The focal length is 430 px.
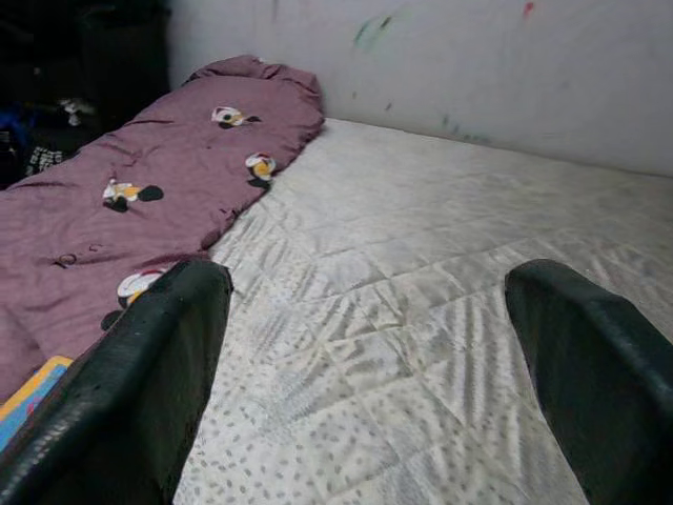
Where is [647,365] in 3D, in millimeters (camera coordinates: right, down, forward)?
(45, 17, 62)

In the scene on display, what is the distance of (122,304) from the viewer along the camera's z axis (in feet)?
1.992

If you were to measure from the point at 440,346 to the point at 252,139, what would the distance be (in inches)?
29.04

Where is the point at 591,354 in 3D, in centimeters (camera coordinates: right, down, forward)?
(4.3, 1.8, 7.2)

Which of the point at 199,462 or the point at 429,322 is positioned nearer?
the point at 199,462

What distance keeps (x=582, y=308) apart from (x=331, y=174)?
100.7 cm

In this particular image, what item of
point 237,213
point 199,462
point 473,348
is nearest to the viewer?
point 199,462

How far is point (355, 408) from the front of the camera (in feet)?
1.723

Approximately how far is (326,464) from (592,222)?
0.848 m

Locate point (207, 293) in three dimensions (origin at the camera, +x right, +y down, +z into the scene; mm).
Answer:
(-25, 9, 84)

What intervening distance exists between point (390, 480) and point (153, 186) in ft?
2.355

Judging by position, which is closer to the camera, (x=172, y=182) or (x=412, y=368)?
(x=412, y=368)

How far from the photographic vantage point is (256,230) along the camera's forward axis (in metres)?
0.825

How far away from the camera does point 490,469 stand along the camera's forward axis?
47.7cm

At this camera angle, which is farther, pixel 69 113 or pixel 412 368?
pixel 69 113

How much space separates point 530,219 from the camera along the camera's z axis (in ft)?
3.187

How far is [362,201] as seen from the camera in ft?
3.146

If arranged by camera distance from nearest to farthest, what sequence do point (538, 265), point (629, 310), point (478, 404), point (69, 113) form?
point (629, 310) < point (538, 265) < point (478, 404) < point (69, 113)

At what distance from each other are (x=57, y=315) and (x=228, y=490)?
342mm

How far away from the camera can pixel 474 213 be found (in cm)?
96.8

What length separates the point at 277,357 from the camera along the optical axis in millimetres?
581

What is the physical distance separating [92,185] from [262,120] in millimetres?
502

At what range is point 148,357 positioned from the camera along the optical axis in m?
0.062
